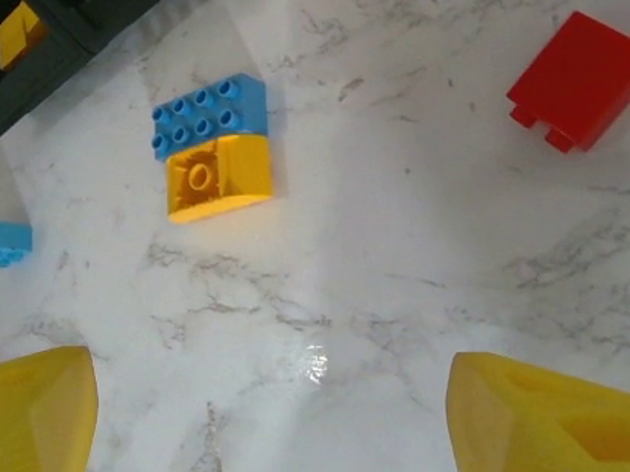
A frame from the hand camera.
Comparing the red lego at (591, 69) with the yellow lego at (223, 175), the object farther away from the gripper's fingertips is the yellow lego.
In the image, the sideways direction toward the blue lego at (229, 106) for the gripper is left.
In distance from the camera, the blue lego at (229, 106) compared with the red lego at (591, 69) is farther.
